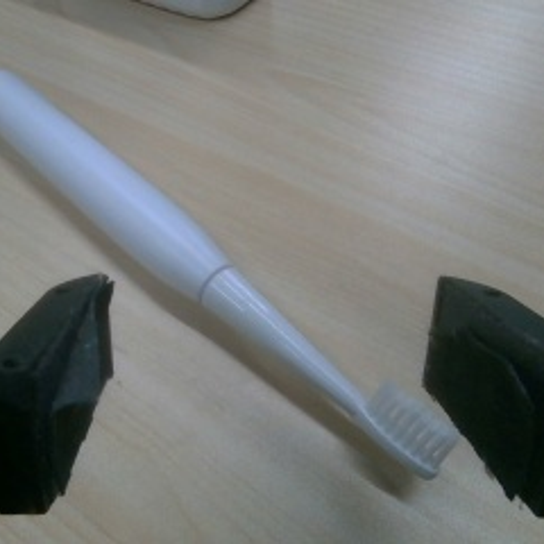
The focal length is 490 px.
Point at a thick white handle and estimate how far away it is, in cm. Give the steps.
Position in the image: (132, 211)
Edges: (76, 202), (114, 157)
Span in pixels = √((114 - 76)² + (202 - 157)²) = 59 px
Physical span ≈ 2.2 cm
Depth = focal length × physical span / span in pixels = 490 × 2.2 / 59 = 18.3 cm
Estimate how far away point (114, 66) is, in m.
0.261
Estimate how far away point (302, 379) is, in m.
0.146
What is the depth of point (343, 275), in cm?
17.9
